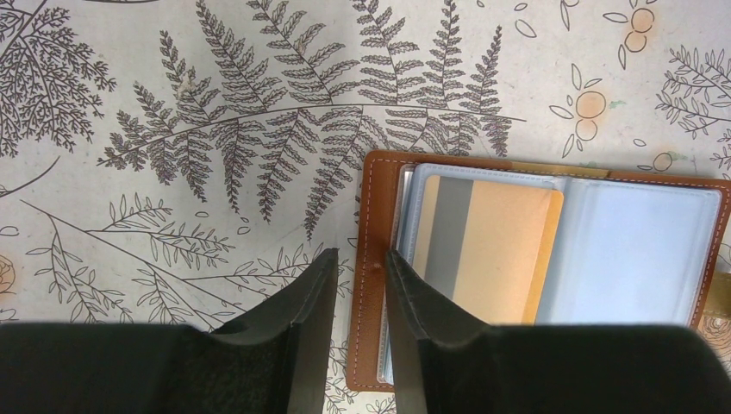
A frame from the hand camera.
Camera-to-surface at (x=233, y=297) range? A rough figure will do. 153 mm
So how far is the surface at (x=86, y=58) from the surface at (x=111, y=186)? A rough figure will do. 46 mm
How far is it from the surface at (x=709, y=337) over to the surface at (x=309, y=197)? A rough figure will do. 201 mm
What is the distance between the camera and the surface at (x=111, y=186)? A rough figure will do. 139 mm
i need the depth for the surface at (x=709, y=337)
A rough figure will do. 177 mm
Report the depth value at the surface at (x=114, y=235). A rough figure will do. 143 mm
Depth to the surface at (x=612, y=146), please. A rough figure will do. 154 mm
